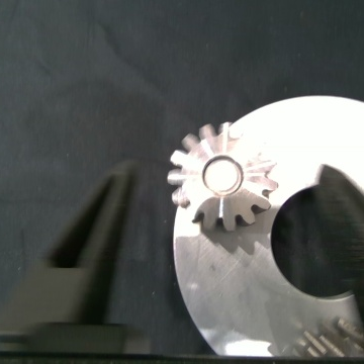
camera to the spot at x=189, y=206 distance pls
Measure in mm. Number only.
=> 120
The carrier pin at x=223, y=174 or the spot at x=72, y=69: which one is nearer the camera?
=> carrier pin at x=223, y=174
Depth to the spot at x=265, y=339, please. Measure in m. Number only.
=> 0.141
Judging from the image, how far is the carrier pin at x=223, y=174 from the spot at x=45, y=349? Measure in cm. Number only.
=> 7.8
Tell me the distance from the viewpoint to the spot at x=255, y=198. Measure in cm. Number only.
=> 11.3
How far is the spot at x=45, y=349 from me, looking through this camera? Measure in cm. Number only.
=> 6.2
